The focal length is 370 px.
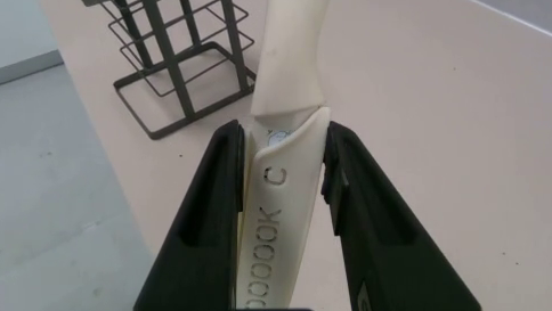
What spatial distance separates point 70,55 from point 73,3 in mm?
157

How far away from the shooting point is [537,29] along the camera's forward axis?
0.48 metres

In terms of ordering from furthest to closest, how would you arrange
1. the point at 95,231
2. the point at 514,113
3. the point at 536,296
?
the point at 95,231 > the point at 514,113 > the point at 536,296

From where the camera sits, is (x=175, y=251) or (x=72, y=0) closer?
(x=175, y=251)

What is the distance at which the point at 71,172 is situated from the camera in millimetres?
1357

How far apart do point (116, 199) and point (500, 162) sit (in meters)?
1.20

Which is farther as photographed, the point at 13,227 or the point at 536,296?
the point at 13,227

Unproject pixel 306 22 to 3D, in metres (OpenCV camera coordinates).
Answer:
(0.008, -0.035, 0.095)

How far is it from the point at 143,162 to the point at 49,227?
1.10m

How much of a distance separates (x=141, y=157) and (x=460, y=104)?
0.34 meters

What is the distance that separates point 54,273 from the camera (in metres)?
1.13

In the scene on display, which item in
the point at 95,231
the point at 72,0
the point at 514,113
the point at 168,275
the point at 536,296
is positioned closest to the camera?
the point at 168,275

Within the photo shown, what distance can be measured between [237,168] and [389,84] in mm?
364

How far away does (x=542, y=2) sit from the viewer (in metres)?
0.52

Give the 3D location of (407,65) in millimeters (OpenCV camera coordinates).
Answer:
(157, -108, 447)

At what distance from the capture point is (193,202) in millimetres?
86

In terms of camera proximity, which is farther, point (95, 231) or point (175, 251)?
point (95, 231)

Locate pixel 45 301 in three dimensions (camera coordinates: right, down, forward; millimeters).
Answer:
(-693, 438, 1083)

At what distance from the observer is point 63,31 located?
53.9 cm

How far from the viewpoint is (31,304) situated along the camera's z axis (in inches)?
42.57

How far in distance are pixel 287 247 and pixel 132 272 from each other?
1.12 meters

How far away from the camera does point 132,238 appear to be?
3.839 ft

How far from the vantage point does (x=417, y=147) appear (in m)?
0.37
